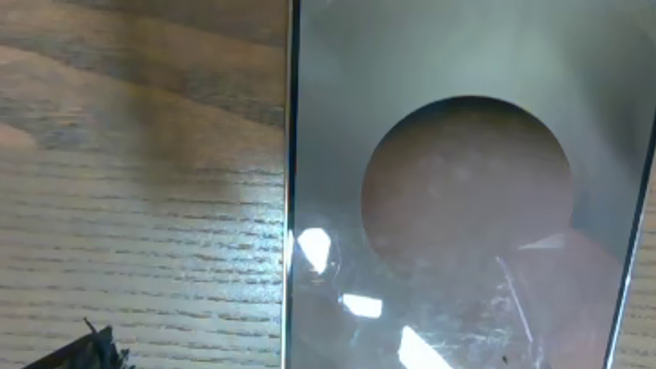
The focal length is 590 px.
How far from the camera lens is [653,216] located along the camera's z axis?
5.11 inches

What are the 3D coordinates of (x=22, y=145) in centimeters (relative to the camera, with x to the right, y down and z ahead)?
(-6.5, -0.9, 13.6)

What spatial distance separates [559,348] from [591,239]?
0.099 ft

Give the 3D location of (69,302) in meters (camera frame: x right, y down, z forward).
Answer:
(-0.060, 0.028, 0.147)

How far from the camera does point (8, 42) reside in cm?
12.8

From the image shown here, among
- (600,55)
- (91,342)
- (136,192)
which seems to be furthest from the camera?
(136,192)

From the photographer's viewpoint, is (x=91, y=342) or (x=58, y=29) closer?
(x=91, y=342)

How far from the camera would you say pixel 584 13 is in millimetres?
115

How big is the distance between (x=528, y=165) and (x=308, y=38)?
0.183 feet

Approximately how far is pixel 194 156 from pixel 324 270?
39 millimetres

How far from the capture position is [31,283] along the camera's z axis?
0.480ft

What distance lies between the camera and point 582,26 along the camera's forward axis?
4.55 inches

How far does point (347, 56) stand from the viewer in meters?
0.12

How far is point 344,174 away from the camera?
13.2cm

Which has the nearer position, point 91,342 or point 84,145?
point 91,342

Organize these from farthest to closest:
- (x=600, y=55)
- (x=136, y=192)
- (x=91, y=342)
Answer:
(x=136, y=192) > (x=600, y=55) > (x=91, y=342)

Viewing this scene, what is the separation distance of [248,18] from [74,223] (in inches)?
2.42

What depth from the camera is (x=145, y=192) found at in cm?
13.7

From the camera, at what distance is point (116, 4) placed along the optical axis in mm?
124

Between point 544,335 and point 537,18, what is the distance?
0.253ft

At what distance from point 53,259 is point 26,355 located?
28mm

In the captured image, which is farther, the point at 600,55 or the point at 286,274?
the point at 286,274

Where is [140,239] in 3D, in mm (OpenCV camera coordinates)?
(-42, 12, 141)
